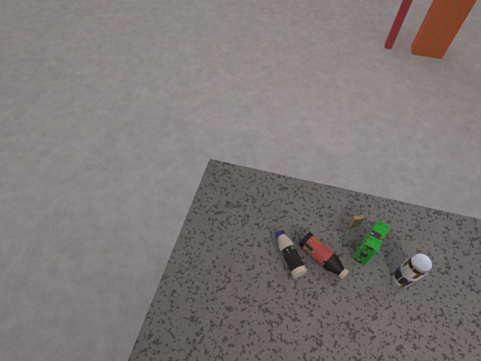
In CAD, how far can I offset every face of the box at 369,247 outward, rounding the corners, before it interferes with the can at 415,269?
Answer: around 3.0 inches
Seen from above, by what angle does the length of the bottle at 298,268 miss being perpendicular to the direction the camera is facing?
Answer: around 68°
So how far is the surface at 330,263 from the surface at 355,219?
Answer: around 6.4 inches
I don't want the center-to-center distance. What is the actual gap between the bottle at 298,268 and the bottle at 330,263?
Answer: around 0.6 inches
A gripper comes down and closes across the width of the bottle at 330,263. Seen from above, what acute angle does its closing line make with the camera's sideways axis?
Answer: around 44°
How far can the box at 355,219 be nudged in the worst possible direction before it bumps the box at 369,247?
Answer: around 1.4 inches
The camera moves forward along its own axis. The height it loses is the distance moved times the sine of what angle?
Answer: around 56°
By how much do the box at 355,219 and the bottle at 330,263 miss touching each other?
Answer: around 4.6 inches
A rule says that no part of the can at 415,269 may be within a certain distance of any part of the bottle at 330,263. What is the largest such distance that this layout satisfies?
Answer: around 5.1 inches
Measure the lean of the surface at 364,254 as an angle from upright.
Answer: around 0°
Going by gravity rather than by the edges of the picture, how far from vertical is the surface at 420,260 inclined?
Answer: around 90°
